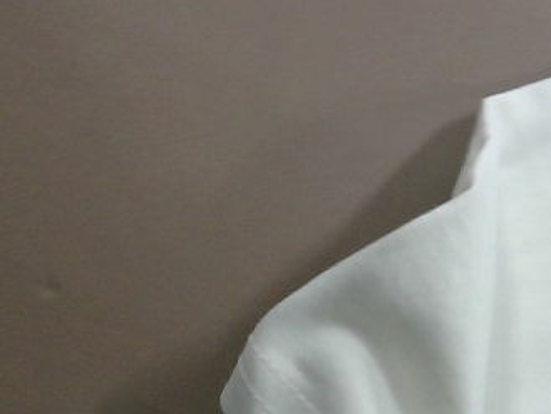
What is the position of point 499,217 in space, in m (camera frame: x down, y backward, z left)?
(0.003, -0.223, -0.065)

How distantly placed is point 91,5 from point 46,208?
62 millimetres

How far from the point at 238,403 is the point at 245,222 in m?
0.06

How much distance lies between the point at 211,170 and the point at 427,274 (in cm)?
7.1

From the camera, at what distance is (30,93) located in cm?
22.4

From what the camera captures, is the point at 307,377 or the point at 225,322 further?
the point at 225,322

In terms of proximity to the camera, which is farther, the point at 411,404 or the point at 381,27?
the point at 381,27

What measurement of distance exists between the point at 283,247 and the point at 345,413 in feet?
0.19

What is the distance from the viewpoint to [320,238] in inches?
8.60

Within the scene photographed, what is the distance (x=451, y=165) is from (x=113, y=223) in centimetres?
9.7

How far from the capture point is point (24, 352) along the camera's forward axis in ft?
0.68

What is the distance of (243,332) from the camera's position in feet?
0.69

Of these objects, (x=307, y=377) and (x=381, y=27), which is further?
(x=381, y=27)

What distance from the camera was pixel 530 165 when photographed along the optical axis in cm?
22.7

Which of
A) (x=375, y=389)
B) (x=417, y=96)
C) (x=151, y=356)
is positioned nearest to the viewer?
(x=375, y=389)

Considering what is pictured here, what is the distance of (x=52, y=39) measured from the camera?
0.23m

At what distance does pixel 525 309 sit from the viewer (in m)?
0.22

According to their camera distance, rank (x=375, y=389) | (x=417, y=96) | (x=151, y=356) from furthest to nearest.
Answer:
(x=417, y=96) → (x=151, y=356) → (x=375, y=389)

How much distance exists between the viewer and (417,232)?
0.621ft

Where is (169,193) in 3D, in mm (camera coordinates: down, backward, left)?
(-4, -219, 29)

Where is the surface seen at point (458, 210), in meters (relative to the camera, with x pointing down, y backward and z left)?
(0.001, -0.194, -0.046)

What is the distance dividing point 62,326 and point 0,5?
95mm

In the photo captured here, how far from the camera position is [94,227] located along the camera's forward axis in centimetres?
21.6
